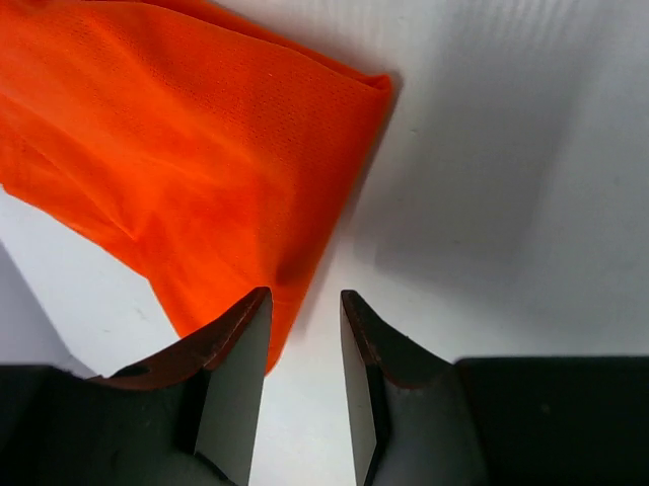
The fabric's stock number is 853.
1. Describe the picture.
A folded piece of orange fabric lies on a white surface, with a gripper's two dark fingers in the foreground.
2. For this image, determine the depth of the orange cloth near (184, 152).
15.6 cm
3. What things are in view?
Folded orange cloth, gripper fingers, white surface
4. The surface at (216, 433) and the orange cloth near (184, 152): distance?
11.4 cm
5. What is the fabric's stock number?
853
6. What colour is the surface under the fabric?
The surface is white.
